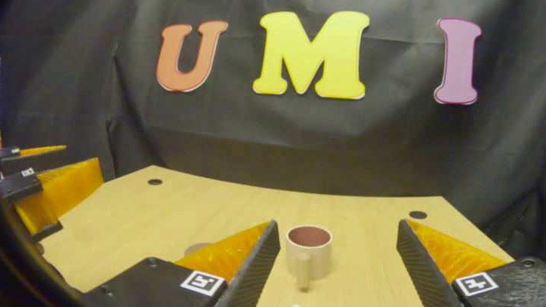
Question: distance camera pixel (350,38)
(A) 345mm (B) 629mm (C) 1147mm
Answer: B

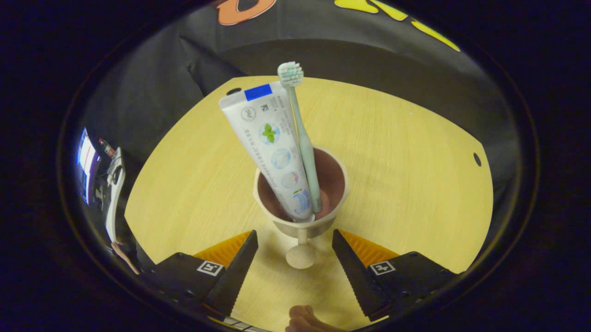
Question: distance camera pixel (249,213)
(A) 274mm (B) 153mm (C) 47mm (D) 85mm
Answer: A

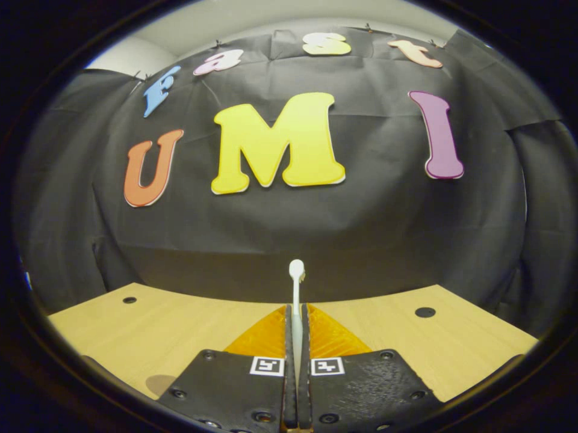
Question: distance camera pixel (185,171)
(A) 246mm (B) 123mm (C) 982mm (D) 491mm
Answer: D

